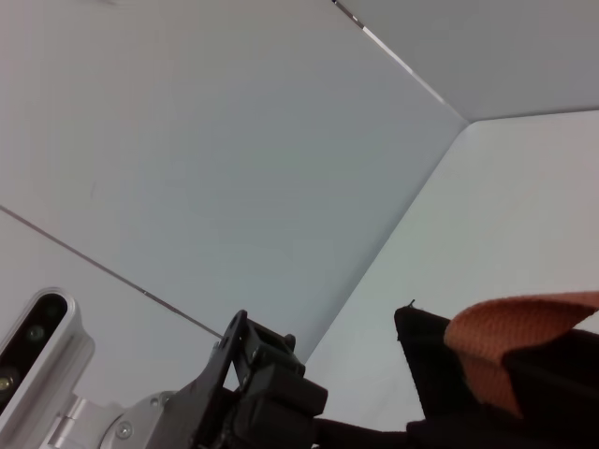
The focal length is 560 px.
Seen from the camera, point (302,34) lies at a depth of 660 mm.
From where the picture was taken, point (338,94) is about 687 mm away.
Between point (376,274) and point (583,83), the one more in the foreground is point (583,83).
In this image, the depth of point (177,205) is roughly 639 mm.
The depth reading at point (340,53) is 679 mm.
